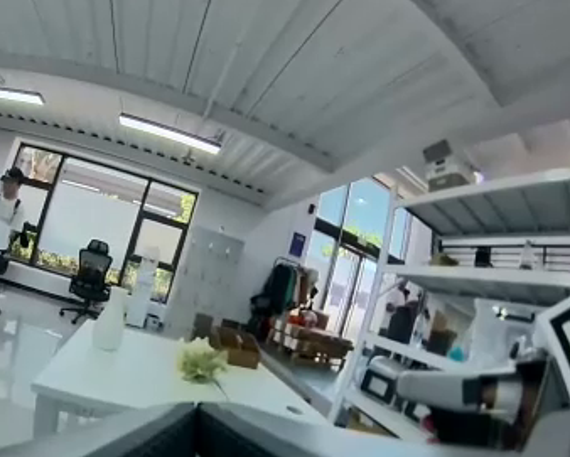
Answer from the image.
Prompt: does the camera sit more than 2 m from the spot at [139, 162]
(Y/N)
Response: Y

Prompt: The spot at [155, 267] — depth? A rough figure will do.
Response: 3.4 m

Prompt: The spot at [285, 93] closer than 4 m to the lens? (Y/N)
Response: Y

Prompt: Give me the depth of the spot at [351, 287]. A rough figure will do.
Response: 5.8 m

Prompt: Is the spot at [112, 245] farther from the camera than the spot at [343, 216], or is it the other way around?
Response: the spot at [343, 216]

Prompt: Depth to the spot at [71, 201], please. A rough figure will do.
Response: 3.4 m

